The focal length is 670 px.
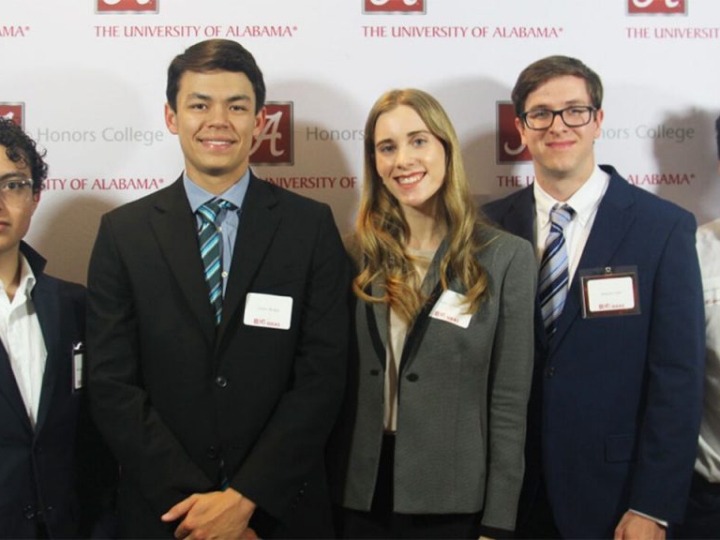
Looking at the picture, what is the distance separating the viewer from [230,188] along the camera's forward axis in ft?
7.32

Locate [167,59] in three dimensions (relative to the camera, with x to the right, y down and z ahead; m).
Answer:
(-0.82, -0.90, 2.86)

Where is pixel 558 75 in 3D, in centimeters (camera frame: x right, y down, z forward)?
(71, -70, 241)

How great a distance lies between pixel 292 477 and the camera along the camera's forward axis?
2.02 meters

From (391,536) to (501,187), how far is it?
5.15 feet

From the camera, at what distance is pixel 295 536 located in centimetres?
210

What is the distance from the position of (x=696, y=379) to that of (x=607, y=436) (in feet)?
1.16

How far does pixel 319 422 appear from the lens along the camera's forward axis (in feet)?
6.72

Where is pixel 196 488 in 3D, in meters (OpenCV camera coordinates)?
(-0.48, 0.65, 1.98)

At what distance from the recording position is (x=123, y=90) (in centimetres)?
287

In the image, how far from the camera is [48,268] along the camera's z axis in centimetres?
290

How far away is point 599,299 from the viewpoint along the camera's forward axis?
2256 mm

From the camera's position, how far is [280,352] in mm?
2086

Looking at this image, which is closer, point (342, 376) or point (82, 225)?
point (342, 376)

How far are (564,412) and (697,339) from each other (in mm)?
515

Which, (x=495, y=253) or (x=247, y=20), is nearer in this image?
(x=495, y=253)

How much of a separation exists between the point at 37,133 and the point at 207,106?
1068mm

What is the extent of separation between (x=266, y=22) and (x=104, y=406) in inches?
68.5

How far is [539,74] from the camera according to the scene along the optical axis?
2.44 meters

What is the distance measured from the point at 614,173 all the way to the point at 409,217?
2.70 feet
